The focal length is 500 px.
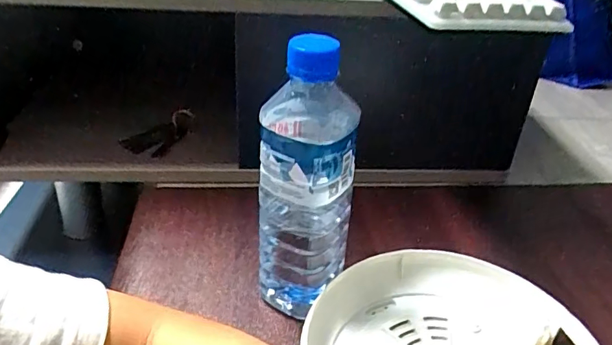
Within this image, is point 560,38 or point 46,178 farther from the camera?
point 560,38

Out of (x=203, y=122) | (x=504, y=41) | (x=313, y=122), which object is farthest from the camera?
(x=203, y=122)

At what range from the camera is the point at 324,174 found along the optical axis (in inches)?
12.77

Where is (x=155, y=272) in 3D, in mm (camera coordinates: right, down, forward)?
(-133, 88, 437)

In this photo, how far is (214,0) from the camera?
0.46m

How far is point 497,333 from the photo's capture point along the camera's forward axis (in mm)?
382

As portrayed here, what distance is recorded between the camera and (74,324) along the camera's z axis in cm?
24.6

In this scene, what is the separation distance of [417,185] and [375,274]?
19.8cm

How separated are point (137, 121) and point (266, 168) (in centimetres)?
30.0

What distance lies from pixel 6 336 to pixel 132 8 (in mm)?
315

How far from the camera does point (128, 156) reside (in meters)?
0.55

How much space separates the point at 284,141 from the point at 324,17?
0.701 feet

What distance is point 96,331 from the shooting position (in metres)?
0.25

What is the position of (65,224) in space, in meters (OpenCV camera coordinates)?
(-0.273, 0.059, 0.563)

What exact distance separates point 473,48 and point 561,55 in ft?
1.77

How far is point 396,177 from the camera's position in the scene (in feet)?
1.88

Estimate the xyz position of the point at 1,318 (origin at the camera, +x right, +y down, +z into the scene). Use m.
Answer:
(-0.139, 0.066, 0.226)

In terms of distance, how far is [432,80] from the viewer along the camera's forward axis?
449 millimetres

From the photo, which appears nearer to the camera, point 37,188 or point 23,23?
point 23,23

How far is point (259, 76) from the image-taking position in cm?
53.3

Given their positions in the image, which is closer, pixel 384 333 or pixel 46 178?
pixel 384 333

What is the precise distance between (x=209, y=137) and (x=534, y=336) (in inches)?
15.78

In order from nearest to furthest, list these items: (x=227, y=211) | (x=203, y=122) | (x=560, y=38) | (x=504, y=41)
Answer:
(x=504, y=41), (x=227, y=211), (x=203, y=122), (x=560, y=38)
